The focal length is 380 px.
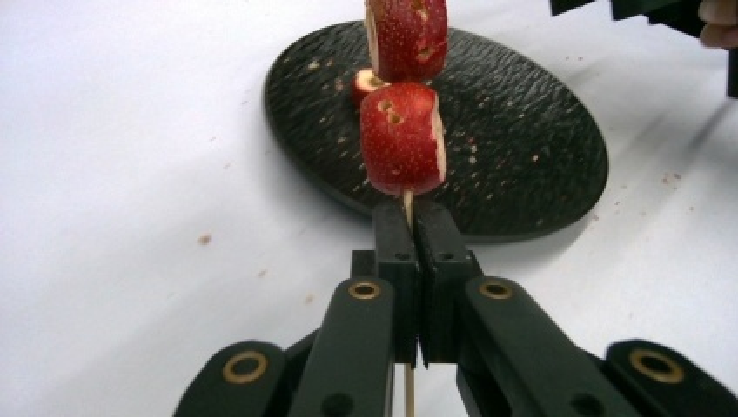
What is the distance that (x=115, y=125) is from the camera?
0.210m

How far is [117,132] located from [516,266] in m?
0.224

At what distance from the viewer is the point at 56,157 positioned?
190mm

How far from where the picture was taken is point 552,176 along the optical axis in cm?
21.4

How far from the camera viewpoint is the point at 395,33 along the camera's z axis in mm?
85

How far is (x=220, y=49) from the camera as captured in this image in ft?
0.894

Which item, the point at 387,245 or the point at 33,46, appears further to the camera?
the point at 33,46

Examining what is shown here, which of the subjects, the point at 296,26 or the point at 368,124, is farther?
the point at 296,26

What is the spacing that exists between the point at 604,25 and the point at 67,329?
52.5 centimetres

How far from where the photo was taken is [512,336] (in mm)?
57

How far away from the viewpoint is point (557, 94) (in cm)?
26.2

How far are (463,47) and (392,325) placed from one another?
0.914 feet

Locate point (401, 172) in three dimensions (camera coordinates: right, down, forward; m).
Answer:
(0.007, -0.008, 0.084)

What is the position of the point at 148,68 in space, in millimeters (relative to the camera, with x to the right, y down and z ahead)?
(-145, -92, 246)

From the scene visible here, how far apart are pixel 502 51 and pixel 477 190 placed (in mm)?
147

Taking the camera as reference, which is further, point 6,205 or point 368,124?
point 6,205

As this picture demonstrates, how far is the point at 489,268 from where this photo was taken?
18.5 centimetres

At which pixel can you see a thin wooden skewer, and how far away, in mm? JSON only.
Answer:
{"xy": [408, 207], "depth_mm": 91}
